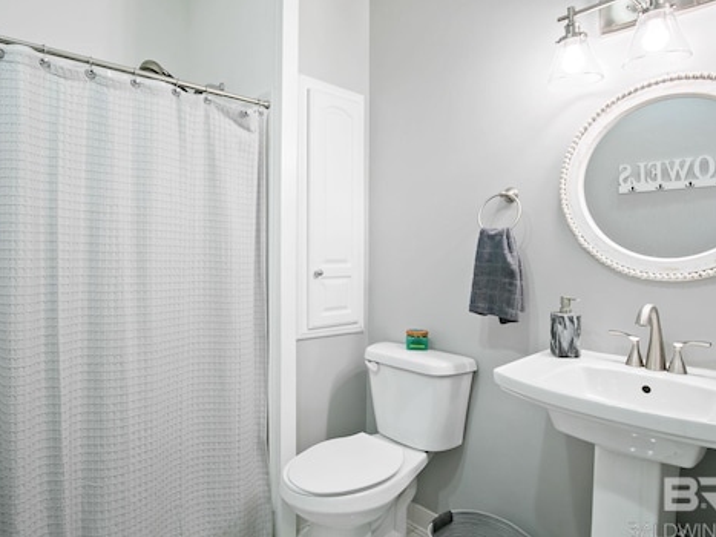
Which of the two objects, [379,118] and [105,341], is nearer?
[105,341]

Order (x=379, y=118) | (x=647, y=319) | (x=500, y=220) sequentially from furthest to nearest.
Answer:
(x=379, y=118) → (x=500, y=220) → (x=647, y=319)

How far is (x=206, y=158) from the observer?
155cm

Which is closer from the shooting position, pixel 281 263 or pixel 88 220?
pixel 88 220

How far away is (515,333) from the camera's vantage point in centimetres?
157

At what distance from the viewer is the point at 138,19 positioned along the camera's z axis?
2.07 meters

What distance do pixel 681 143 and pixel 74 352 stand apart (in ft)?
6.10

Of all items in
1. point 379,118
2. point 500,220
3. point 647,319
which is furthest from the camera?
point 379,118

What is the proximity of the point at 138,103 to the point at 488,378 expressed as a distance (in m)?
1.57

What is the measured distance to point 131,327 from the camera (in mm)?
1363

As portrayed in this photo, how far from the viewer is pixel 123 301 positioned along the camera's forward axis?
1.35 m

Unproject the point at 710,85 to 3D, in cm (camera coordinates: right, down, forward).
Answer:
(93, -49, 120)

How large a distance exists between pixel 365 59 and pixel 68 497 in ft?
6.69

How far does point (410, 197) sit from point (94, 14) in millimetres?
1737

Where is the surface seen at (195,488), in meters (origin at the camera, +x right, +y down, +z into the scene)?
(-0.59, 0.79, 1.54)

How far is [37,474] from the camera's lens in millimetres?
1203

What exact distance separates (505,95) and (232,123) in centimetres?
102

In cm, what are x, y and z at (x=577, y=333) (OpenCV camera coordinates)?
(66, 19, 137)

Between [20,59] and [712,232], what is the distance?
6.43 feet

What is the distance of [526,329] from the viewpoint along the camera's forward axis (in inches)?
61.0

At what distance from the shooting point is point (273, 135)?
1707 mm

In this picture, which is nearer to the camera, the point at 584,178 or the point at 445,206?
the point at 584,178

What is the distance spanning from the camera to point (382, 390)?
5.69ft
